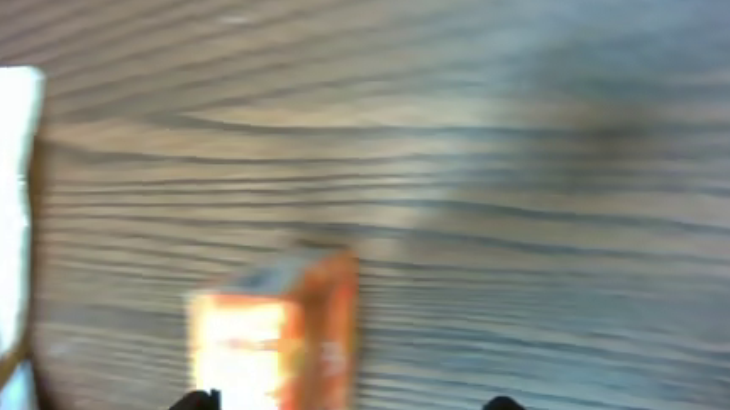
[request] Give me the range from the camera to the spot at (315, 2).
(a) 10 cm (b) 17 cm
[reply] b
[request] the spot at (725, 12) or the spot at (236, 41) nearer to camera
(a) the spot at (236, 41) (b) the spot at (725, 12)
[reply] b
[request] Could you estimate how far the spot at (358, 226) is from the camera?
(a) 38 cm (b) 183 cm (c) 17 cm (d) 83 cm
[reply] c
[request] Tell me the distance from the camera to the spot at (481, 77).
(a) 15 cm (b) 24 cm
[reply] a
